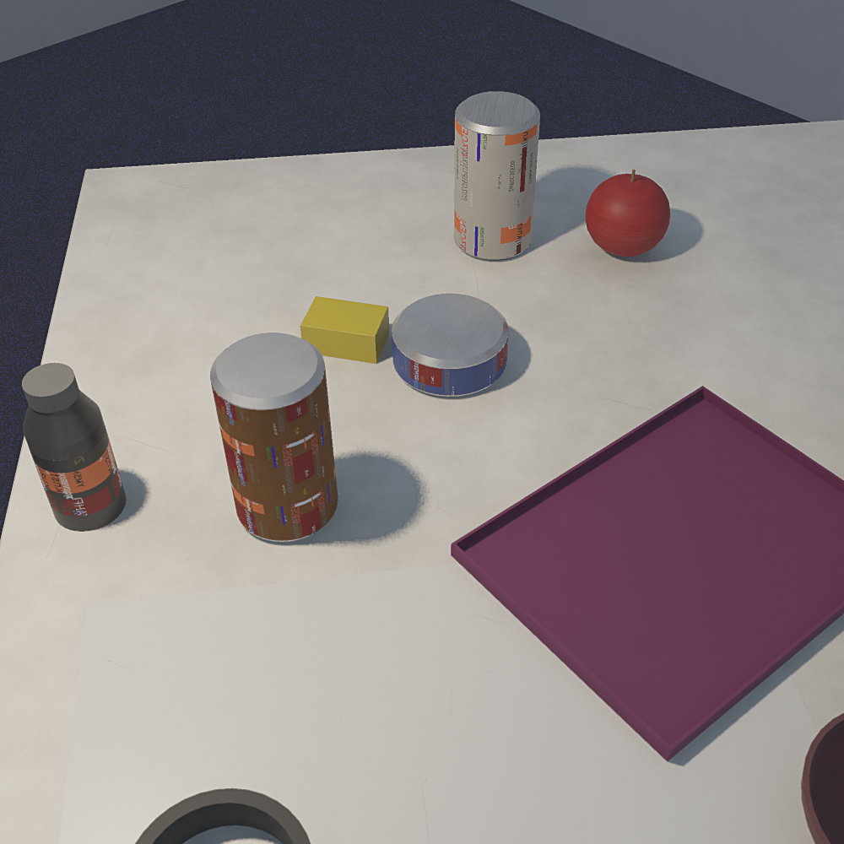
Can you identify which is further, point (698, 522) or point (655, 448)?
point (655, 448)

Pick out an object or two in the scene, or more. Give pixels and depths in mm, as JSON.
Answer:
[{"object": "tray", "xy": [673, 565], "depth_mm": 660}, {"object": "bottle", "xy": [71, 450], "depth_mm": 642}]

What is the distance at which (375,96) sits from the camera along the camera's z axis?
10.036ft

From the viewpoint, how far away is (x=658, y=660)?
61.1 cm

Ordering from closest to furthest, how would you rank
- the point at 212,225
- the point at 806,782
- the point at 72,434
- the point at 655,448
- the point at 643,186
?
1. the point at 806,782
2. the point at 72,434
3. the point at 655,448
4. the point at 643,186
5. the point at 212,225

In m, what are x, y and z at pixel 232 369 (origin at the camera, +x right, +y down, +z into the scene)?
(-0.108, -0.030, 0.617)

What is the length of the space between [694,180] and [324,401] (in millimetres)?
516

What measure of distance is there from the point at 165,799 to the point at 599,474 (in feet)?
1.106

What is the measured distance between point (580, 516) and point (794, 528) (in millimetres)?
134

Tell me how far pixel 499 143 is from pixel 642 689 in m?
0.427

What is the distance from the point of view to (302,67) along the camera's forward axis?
10.496ft

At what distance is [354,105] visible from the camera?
302.1cm

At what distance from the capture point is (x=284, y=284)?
34.64 inches

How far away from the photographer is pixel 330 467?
2.181ft

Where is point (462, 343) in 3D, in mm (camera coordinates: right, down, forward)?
(28, -56, 767)

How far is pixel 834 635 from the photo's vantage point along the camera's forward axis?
0.625 m

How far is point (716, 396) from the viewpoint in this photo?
75.8cm
